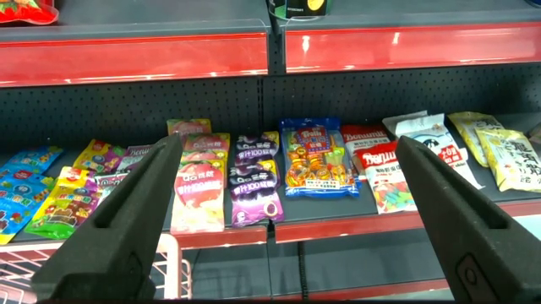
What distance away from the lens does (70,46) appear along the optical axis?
270 millimetres

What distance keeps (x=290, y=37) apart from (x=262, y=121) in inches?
19.04

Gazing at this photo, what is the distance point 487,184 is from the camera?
0.66m

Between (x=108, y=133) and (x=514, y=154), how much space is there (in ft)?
3.53

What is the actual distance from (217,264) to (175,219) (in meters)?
0.41

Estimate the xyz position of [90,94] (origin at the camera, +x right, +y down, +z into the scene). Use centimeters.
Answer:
(-45.5, -15.6, 69.5)

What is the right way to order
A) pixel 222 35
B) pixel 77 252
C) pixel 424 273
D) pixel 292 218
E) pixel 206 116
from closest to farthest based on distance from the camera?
1. pixel 77 252
2. pixel 222 35
3. pixel 292 218
4. pixel 206 116
5. pixel 424 273

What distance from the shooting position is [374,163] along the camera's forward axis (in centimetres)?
65.4

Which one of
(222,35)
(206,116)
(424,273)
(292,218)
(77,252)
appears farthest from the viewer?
(424,273)

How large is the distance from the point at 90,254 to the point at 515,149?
92.6cm

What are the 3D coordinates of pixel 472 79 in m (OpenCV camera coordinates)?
(0.551, -0.207, 0.749)

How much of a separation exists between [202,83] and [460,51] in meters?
0.54

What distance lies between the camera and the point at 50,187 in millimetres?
710

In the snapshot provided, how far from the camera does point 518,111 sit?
0.83 m

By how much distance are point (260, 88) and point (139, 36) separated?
44.6 cm

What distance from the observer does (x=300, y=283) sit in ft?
2.97

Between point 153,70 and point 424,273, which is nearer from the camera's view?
point 153,70

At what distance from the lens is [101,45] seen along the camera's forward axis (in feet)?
0.88

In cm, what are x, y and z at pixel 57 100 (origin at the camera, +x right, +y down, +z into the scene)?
(-54.5, -14.1, 70.2)

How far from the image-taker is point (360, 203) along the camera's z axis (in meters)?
0.62

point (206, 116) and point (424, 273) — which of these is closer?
point (206, 116)

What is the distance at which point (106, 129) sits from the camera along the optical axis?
30.17 inches
